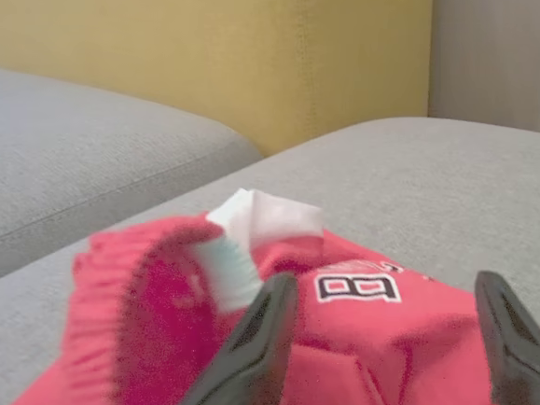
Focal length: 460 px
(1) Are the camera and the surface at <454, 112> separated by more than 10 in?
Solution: yes
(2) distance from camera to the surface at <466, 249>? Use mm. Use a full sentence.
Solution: The distance between the lens and the surface at <466, 249> is 220 mm.
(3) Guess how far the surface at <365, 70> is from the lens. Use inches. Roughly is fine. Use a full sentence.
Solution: The camera sees the surface at <365, 70> at a depth of 24 in.
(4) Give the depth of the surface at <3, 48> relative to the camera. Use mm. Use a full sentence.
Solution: The surface at <3, 48> appears at a camera distance of 1224 mm.
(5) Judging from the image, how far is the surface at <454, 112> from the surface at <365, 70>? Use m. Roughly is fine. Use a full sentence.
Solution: The 3D distance between the surface at <454, 112> and the surface at <365, 70> comes to 0.23 m.
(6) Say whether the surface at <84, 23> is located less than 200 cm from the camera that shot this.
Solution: yes
